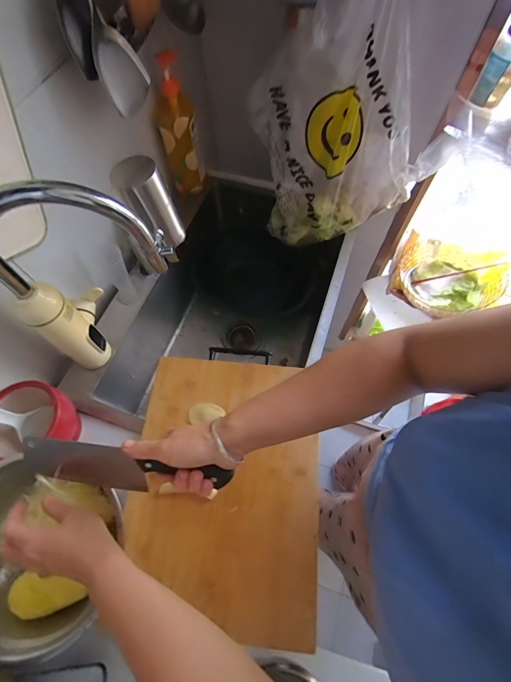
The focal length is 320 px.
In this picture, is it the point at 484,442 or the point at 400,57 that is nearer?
the point at 484,442

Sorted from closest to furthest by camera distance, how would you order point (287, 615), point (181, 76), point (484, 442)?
point (484, 442), point (287, 615), point (181, 76)

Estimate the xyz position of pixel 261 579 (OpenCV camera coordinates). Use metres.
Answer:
(0.009, 0.339, 0.457)

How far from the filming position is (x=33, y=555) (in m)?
0.363

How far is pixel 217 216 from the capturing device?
35.74 inches

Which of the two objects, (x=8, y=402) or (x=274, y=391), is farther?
(x=8, y=402)

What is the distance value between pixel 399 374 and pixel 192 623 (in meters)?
0.326

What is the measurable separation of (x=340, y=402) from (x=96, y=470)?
32.2 centimetres

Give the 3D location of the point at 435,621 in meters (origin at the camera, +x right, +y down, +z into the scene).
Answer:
(0.109, 0.171, 0.196)

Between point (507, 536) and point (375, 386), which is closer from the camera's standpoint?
point (507, 536)

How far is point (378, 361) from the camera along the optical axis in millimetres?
335

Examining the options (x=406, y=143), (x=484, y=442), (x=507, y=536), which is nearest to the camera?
(x=507, y=536)

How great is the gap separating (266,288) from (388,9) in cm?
65.8

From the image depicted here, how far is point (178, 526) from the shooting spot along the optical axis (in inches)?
19.29

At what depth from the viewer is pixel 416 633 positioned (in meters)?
0.201

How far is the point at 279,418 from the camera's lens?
0.350 metres

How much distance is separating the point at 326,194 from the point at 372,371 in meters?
0.491

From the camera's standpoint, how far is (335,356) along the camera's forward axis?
14.02 inches

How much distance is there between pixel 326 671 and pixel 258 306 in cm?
108.2

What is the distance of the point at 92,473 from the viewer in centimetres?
42.1

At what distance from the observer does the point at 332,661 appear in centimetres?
93.3

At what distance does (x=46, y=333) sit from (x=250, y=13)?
63.1cm

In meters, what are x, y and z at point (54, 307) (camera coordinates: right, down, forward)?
(-0.284, -0.047, 0.455)
